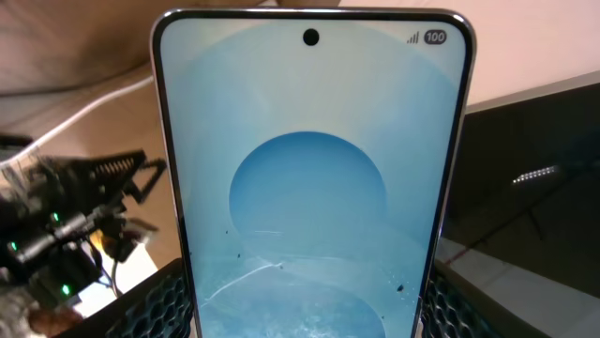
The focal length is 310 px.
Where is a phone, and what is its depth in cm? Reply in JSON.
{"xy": [313, 95], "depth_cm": 7.2}
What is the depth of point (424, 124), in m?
0.073
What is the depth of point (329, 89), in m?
0.071
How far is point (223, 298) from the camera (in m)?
0.093
